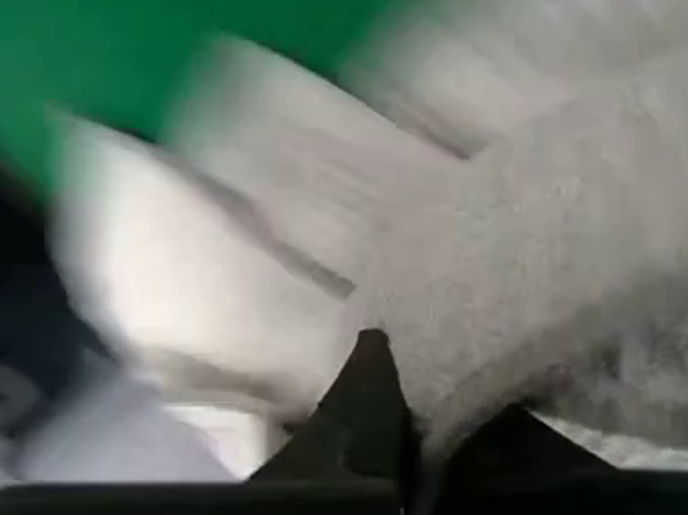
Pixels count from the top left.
**How far is the spot at pixel (94, 140) from me, looking through this camera?
A: 9.8 cm
B: 19.8 cm**
B

**How far is the spot at pixel (349, 127) from me, looking through this camera?
A: 111.6 cm
B: 30.5 cm
C: 58.4 cm
D: 16.0 cm**
D

**How far is the spot at pixel (421, 32) from me, looking through this camera?
A: 13.7 cm
B: 28.9 cm**
A

